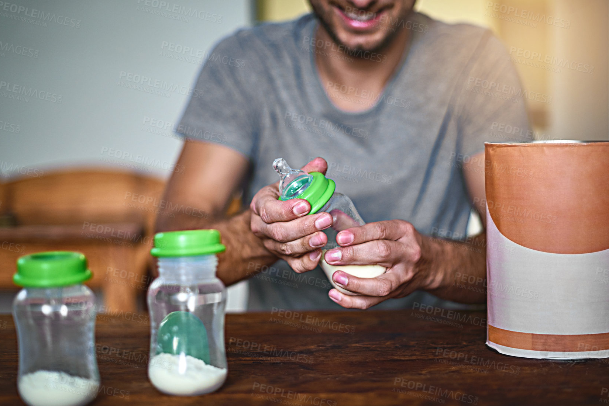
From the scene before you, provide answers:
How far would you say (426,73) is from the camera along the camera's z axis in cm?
146

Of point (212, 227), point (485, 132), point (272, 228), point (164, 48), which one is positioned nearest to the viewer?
point (272, 228)

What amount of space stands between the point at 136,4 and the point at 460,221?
2123mm

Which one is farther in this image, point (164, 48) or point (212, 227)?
point (164, 48)

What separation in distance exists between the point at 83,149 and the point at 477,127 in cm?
222

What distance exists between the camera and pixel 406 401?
1.95 ft

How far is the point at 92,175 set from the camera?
2920 mm

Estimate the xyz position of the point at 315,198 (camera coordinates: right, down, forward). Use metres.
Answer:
(0.01, -0.01, 0.72)

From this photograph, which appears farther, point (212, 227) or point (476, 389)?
point (212, 227)

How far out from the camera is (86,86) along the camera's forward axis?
2.87 metres

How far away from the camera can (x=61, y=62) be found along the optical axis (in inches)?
113

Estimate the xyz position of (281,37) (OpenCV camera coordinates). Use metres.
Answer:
(-0.07, -0.46, 1.53)

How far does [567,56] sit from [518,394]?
3.23 meters

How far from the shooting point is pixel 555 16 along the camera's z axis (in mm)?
3277

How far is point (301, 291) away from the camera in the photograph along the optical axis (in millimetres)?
1466

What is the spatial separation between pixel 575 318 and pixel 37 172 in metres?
2.90

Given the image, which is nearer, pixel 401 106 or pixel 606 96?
pixel 401 106

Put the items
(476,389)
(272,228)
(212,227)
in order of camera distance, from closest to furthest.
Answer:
1. (476,389)
2. (272,228)
3. (212,227)

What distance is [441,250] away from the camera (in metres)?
1.02

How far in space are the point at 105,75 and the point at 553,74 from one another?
261cm

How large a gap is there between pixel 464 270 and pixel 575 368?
1.35 ft

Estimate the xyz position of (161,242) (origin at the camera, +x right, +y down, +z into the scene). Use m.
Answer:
(-0.15, 0.04, 0.59)

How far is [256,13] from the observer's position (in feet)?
9.52
